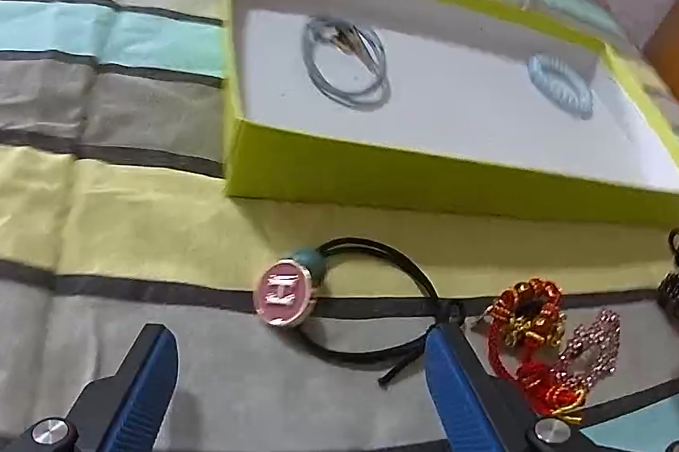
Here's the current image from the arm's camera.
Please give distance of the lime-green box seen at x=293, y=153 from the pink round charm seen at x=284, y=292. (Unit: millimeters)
Straight line: 44 millimeters.
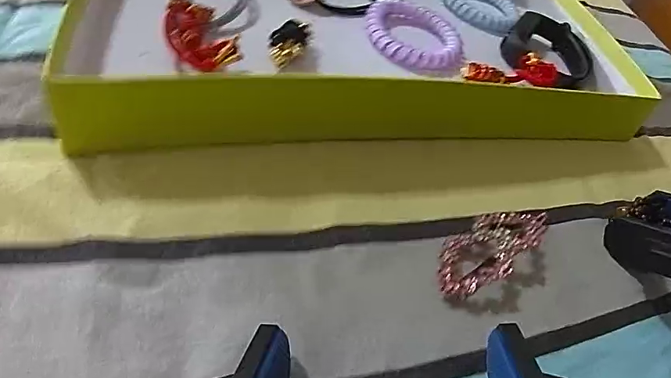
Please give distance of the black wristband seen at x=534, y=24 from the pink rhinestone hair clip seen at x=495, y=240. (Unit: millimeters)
Straight line: 155 millimeters.
